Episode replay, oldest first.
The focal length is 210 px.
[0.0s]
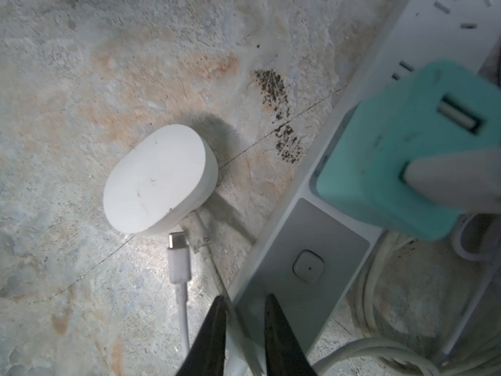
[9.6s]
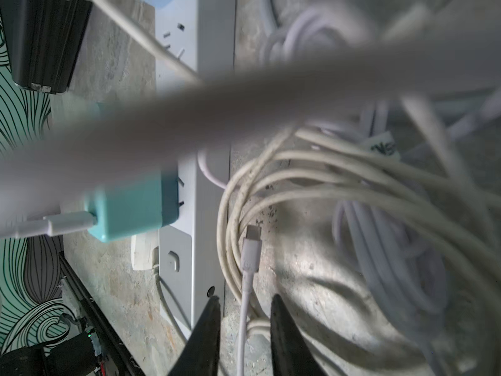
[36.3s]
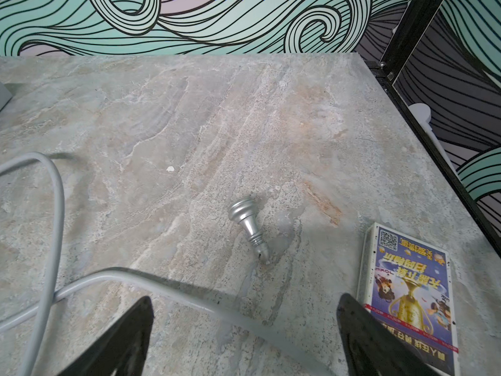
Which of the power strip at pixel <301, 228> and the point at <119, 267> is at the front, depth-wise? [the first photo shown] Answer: The power strip at pixel <301, 228>
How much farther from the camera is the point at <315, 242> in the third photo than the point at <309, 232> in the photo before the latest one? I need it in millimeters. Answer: 82 millimeters
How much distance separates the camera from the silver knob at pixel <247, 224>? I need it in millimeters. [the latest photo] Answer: Approximately 194 millimeters
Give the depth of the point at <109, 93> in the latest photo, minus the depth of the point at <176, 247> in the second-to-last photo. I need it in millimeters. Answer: 153 millimeters
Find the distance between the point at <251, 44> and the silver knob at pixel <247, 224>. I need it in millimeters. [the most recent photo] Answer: Approximately 347 millimeters
